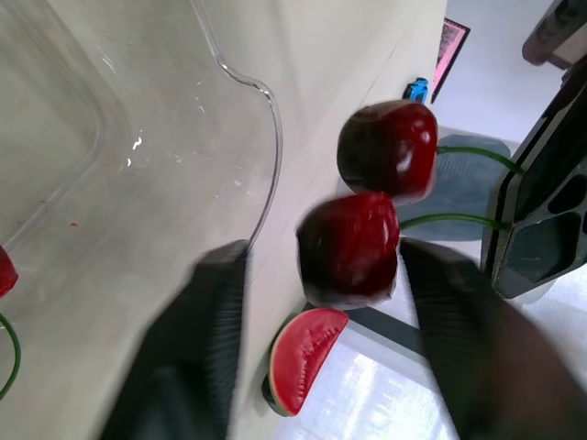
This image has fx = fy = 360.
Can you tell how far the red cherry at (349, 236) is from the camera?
Close to 8.1 centimetres.

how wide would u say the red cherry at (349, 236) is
It measures about 2.3 centimetres.

